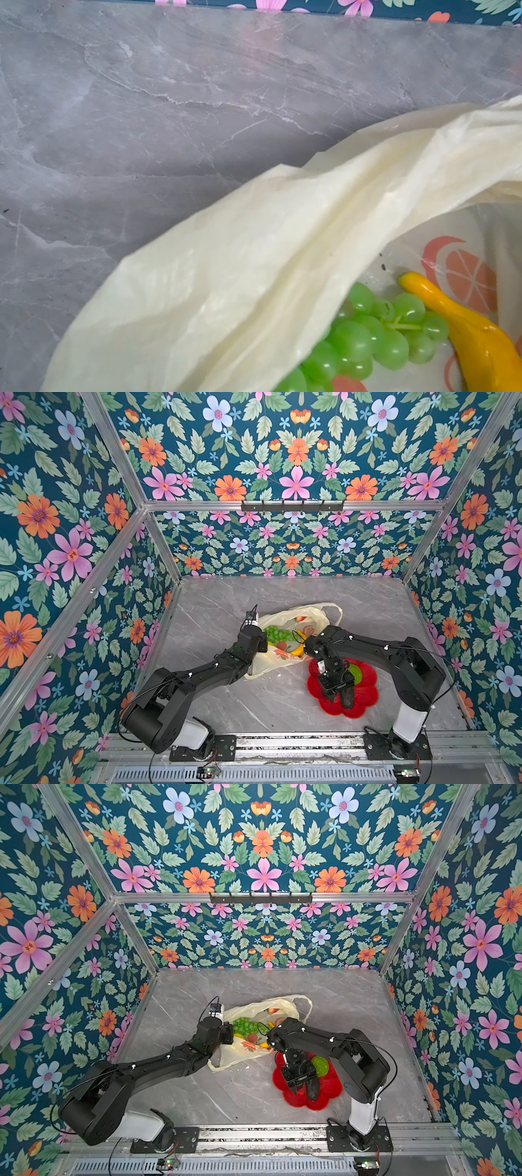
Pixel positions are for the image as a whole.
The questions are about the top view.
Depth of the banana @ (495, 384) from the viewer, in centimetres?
19.7 centimetres
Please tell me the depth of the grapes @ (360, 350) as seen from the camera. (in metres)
0.174 metres
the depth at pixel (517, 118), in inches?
5.5 inches
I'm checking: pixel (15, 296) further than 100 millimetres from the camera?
Yes
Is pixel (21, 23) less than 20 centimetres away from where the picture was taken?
No
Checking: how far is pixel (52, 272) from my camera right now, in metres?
0.184 metres
